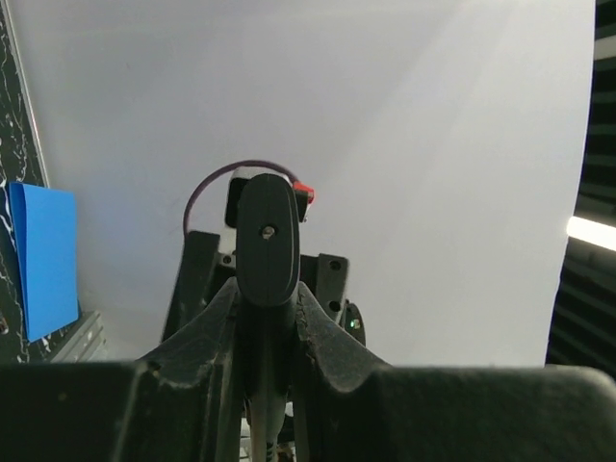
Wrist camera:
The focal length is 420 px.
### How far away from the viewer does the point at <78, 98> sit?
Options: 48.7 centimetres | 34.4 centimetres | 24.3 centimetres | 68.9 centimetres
68.9 centimetres

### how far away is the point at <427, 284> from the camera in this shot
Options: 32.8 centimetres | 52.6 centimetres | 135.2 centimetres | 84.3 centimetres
84.3 centimetres

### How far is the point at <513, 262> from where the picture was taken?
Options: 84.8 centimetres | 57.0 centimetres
84.8 centimetres

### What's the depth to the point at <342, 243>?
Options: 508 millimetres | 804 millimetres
804 millimetres

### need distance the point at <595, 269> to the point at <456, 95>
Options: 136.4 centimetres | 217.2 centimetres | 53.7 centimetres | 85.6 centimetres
217.2 centimetres

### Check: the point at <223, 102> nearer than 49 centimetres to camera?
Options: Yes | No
No

